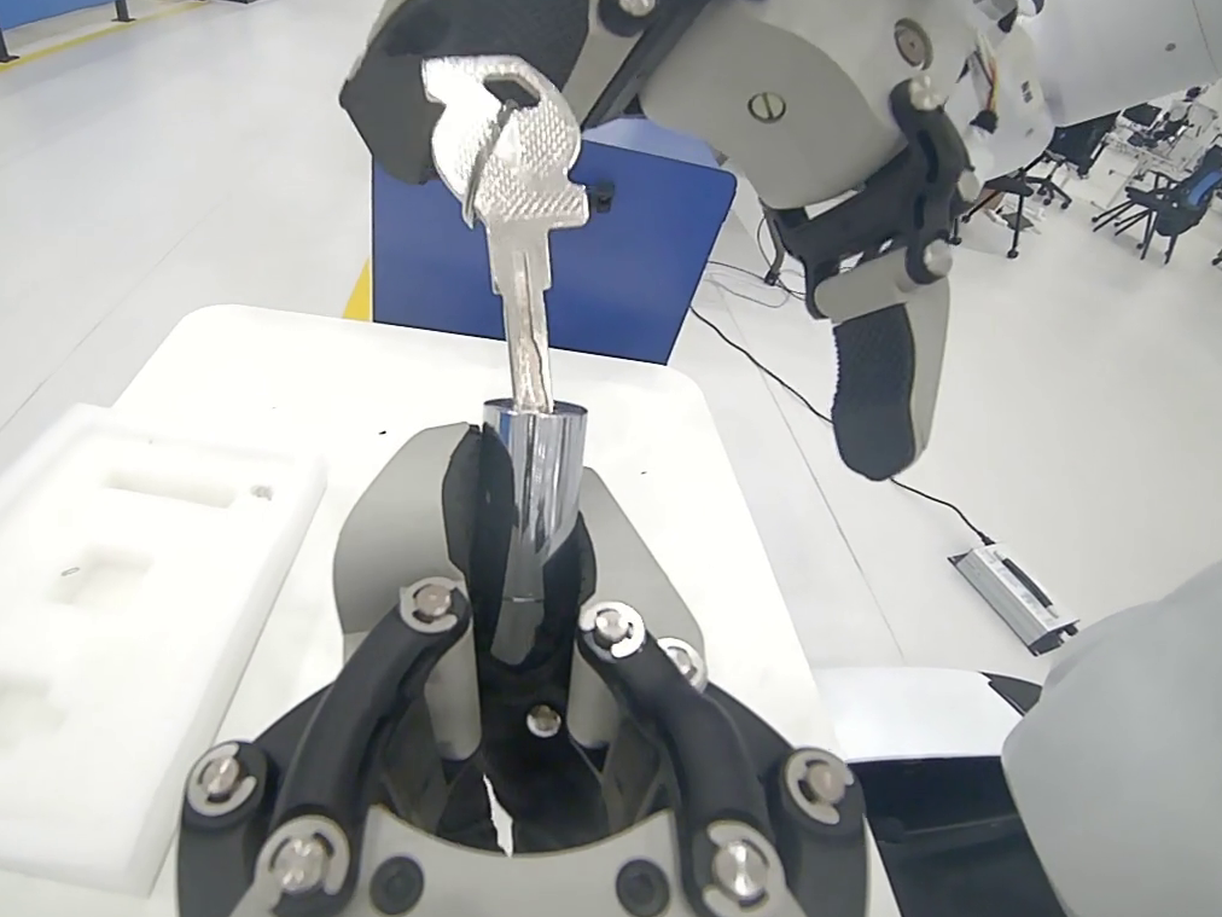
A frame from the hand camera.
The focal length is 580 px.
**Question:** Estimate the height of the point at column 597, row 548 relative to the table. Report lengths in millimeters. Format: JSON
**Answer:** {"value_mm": 292}

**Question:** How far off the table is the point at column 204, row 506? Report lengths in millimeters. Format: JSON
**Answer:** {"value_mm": 28}

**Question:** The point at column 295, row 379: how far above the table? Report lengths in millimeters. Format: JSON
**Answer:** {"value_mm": 0}

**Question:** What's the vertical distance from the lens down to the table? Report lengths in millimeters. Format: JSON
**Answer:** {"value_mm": 366}

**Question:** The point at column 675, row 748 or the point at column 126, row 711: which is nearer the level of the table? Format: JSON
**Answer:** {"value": "point at column 126, row 711"}

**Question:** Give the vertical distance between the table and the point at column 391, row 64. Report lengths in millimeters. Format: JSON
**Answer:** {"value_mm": 345}

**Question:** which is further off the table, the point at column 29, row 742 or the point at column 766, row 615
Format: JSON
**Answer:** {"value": "point at column 29, row 742"}

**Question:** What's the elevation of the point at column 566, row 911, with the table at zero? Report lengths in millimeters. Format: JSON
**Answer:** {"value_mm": 298}

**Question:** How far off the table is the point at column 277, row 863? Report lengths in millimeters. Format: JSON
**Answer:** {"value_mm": 295}

